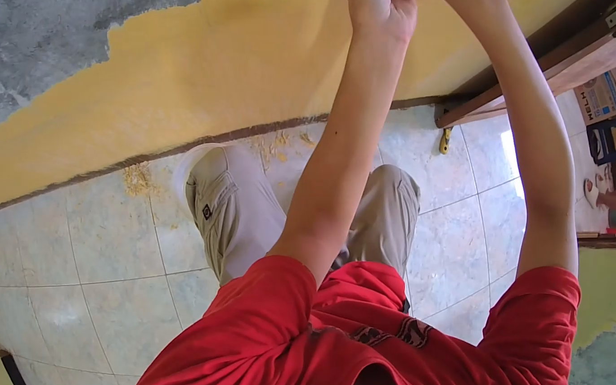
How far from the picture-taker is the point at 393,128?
0.94 meters

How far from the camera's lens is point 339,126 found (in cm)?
28.9

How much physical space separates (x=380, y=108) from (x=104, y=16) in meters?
0.33

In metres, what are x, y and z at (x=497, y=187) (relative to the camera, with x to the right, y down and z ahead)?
(0.828, -0.008, 1.003)

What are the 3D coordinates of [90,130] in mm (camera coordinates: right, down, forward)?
(-478, -132, 461)

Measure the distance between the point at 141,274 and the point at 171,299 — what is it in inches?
5.38

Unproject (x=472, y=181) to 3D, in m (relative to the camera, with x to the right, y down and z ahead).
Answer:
(0.666, -0.036, 0.973)

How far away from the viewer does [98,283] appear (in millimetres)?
757

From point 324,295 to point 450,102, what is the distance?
90.2 cm

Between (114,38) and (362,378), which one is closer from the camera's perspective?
(362,378)

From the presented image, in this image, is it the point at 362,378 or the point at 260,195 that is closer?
the point at 362,378

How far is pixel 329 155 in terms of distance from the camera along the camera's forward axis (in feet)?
0.99

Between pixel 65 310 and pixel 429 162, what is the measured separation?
62.25 inches

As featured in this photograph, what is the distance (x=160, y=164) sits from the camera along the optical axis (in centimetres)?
83.7

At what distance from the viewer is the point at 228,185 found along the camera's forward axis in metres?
0.45

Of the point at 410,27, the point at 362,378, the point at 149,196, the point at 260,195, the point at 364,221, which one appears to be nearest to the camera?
the point at 362,378

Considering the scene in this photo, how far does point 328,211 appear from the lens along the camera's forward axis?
32.8 cm

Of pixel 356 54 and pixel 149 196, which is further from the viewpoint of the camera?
pixel 149 196

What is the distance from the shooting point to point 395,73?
0.25 m

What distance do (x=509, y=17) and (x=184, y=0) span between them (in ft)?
1.09

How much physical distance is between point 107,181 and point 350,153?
899 mm

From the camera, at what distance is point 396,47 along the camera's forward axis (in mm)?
234

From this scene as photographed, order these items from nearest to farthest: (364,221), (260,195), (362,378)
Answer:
(362,378) → (260,195) → (364,221)
